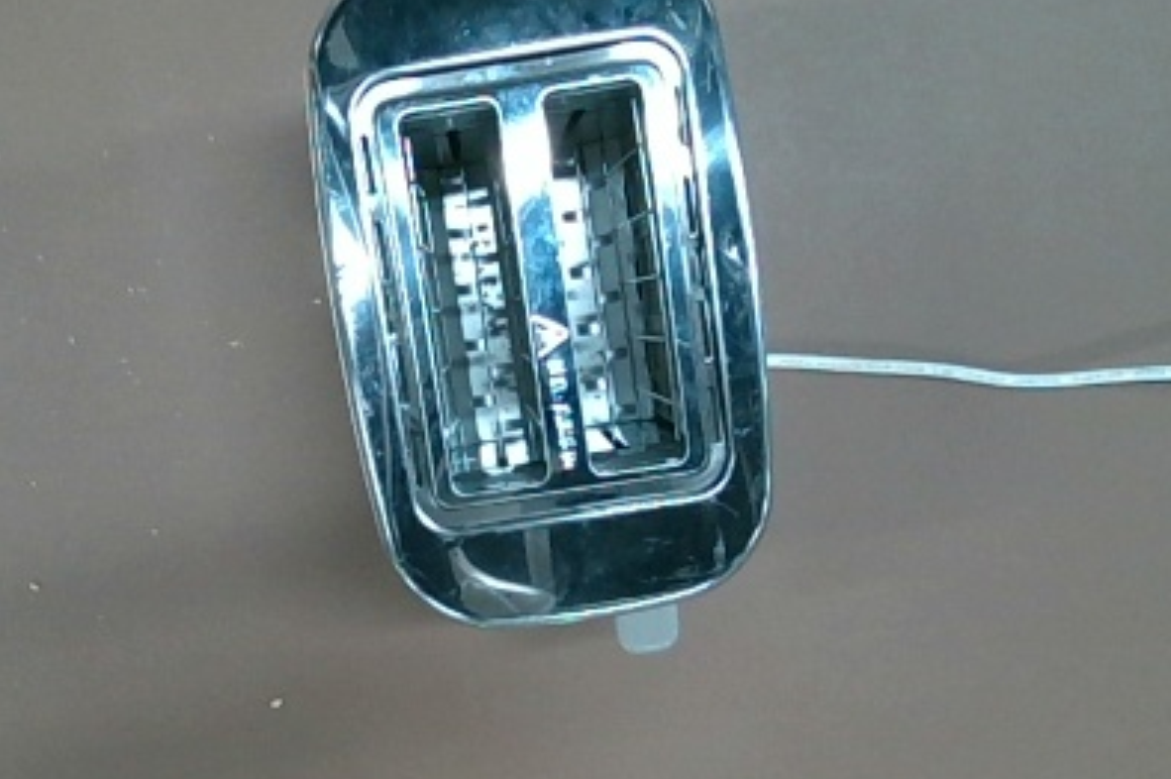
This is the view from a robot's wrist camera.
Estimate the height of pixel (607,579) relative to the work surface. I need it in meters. approx. 0.175 m
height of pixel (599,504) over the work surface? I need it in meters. approx. 0.179 m
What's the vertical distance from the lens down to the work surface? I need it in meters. approx. 0.600 m
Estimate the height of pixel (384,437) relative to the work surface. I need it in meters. approx. 0.175 m
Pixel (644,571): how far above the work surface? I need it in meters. approx. 0.176 m
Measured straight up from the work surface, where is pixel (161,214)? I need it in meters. approx. 0.000 m
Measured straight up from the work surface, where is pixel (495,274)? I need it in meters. approx. 0.167 m
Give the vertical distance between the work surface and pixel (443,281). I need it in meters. approx. 0.169 m
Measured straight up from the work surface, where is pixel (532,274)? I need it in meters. approx. 0.173 m
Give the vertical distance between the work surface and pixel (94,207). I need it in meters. approx. 0.000 m
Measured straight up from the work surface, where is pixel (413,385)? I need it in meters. approx. 0.176 m
